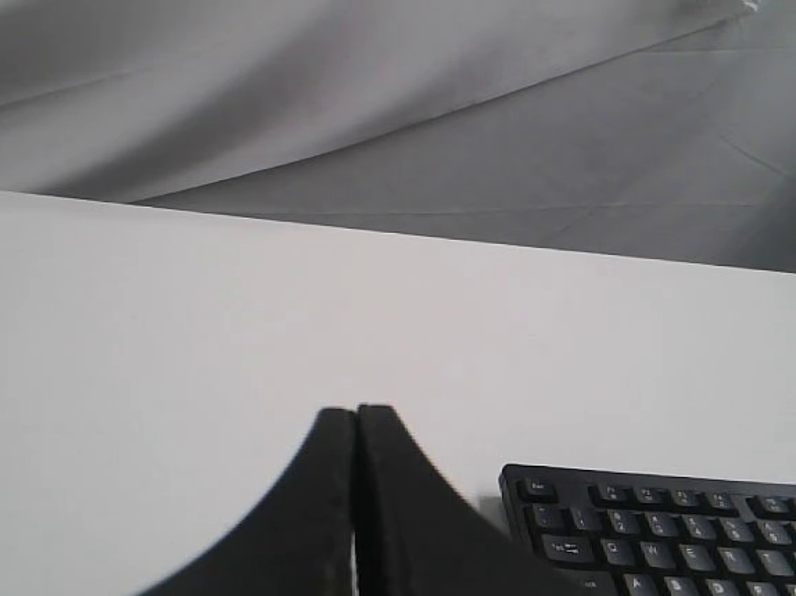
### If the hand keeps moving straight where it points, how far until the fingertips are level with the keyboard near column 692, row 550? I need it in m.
0.162 m

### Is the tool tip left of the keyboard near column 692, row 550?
yes

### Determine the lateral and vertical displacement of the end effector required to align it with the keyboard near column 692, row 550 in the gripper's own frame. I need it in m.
right: 0.159 m; down: 0.151 m

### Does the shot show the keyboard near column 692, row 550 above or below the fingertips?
below

